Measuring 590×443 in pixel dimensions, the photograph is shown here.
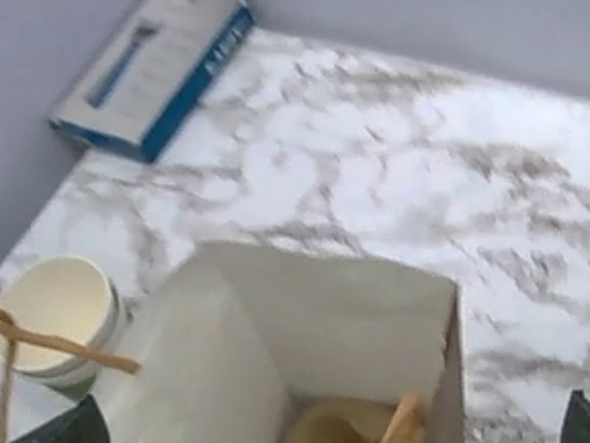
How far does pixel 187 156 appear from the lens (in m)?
0.772

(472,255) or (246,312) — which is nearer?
(246,312)

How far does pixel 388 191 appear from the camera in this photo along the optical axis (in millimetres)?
686

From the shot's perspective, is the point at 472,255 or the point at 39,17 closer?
the point at 472,255

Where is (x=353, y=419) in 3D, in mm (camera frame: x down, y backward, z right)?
(113, -451, 33)

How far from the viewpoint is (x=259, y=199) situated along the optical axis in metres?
0.719

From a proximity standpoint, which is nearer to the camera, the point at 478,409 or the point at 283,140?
the point at 478,409

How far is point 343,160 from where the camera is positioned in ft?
2.359

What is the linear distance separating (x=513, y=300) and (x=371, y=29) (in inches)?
12.16

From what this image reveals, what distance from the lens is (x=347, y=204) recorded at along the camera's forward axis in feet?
2.266

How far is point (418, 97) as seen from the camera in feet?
2.424

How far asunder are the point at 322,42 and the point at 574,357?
1.349 feet

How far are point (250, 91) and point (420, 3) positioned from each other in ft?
0.606

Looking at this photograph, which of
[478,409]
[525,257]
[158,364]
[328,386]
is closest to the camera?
[158,364]

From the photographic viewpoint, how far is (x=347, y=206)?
27.14 inches

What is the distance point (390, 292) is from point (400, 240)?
11.76 inches

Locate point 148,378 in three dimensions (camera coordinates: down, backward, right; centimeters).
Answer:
(6.8, -34.7, -6.3)

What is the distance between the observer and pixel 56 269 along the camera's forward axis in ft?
1.861

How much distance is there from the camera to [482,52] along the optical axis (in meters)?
0.717

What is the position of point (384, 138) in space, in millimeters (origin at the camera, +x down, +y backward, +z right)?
(-72, -721, 80)

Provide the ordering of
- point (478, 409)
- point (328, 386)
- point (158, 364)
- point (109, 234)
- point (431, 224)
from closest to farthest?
1. point (158, 364)
2. point (328, 386)
3. point (478, 409)
4. point (431, 224)
5. point (109, 234)

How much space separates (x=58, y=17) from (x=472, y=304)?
473 mm

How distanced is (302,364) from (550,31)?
15.06 inches
